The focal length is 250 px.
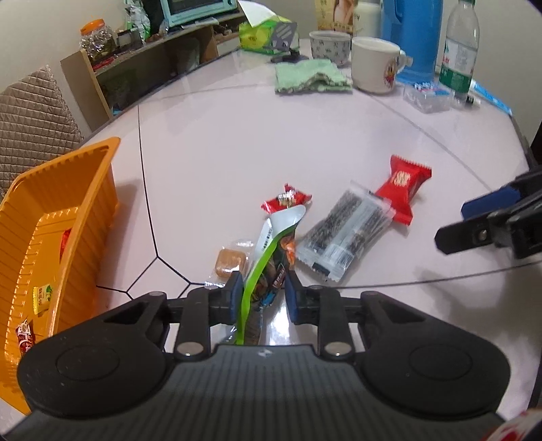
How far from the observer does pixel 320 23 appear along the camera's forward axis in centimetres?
49.1

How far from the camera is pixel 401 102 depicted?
0.35m

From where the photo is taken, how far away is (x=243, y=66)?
0.49 m

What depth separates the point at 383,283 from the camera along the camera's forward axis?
178 mm

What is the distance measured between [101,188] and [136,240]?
6.3 cm

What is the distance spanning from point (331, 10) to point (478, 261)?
2.020 feet

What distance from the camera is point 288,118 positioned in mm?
331

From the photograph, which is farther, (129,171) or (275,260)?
(129,171)

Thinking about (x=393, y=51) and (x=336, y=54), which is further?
(x=336, y=54)

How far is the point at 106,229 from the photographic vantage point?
227 millimetres

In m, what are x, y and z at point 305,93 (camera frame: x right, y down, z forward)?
(0.067, -0.200, 0.380)

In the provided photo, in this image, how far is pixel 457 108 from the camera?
0.34 meters

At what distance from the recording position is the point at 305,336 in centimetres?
16.1

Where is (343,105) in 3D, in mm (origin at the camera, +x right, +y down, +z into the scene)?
(119, -166, 347)

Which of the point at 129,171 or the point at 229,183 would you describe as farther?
the point at 129,171

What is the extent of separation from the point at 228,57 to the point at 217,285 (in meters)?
0.60

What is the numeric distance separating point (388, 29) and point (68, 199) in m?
0.61

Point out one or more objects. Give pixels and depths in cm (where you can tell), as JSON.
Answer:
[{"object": "black-and-clear seaweed pack", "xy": [345, 230]}, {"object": "orange basket", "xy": [85, 190]}, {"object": "clear-wrapped brown candy", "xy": [232, 260]}, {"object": "larger red packet", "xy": [403, 188], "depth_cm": 19.6}, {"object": "water bottle", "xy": [460, 47]}, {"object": "small red candy", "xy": [287, 200]}]
